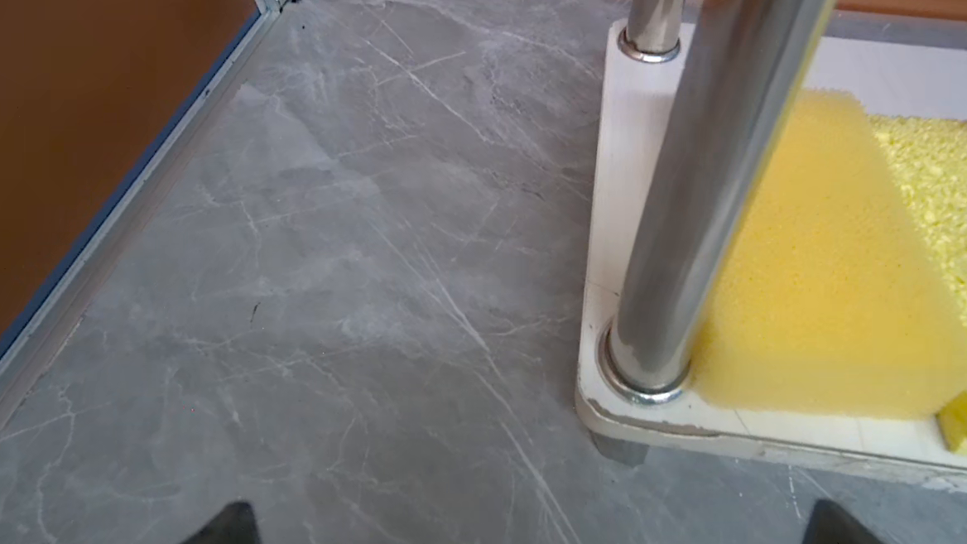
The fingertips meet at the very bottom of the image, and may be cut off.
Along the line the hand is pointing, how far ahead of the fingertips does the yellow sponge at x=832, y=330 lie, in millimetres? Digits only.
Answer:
60
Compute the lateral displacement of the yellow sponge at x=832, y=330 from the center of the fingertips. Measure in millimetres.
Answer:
83 to the right
